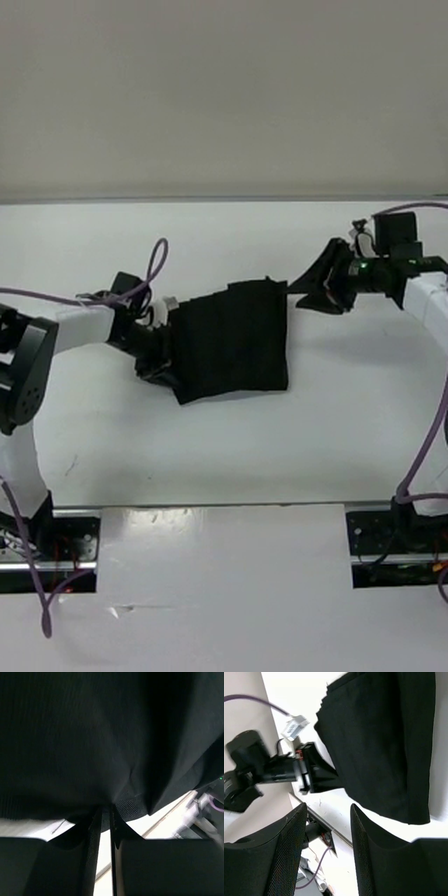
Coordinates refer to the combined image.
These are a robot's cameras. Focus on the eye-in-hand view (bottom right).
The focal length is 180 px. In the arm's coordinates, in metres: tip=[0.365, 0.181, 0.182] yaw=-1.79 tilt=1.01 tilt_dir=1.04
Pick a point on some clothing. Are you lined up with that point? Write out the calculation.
Clothing: pixel (378, 742)
Spot straight below the gripper: (442, 756)
Gap right in the picture ~ -0.066 m
Gap up in the picture ~ 0.005 m
Picture right, in the arm's axes = (cos(yaw), sin(yaw)) = (cos(-1.79), sin(-1.79)) = (-0.217, -0.976)
Picture up, in the arm's axes = (-sin(yaw), cos(yaw)) = (0.976, -0.217)
Move = gap right * picture right + gap up * picture up = -0.066 * (-0.217, -0.976) + 0.005 * (0.976, -0.217) = (0.019, 0.063) m
New position = tip + move = (0.365, 0.181) + (0.019, 0.063) = (0.384, 0.244) m
Distance to move = sqrt(0.019**2 + 0.063**2) = 0.066 m
Lined up (within 0.02 m)? 0.066 >= 0.02, so no
